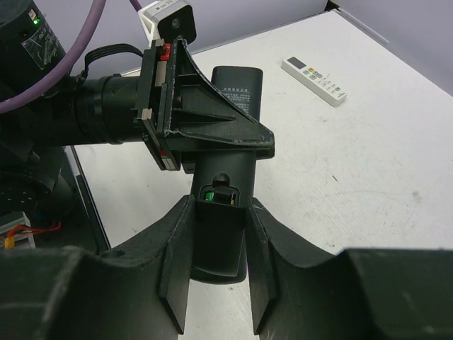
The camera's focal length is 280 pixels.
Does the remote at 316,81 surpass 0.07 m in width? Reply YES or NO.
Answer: NO
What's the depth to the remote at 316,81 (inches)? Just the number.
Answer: 21.5
